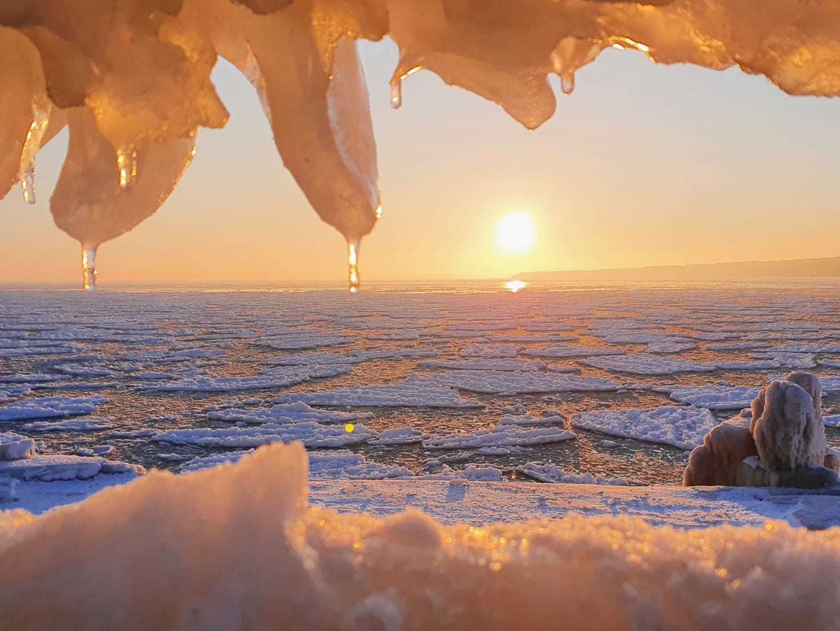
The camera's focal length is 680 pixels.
How broad is the ice boulder near <788, 427>, in cm? That'd be about 41 centimetres.
depth from camera for the ice boulder near <788, 427>
[cm] Depth: 389 centimetres.
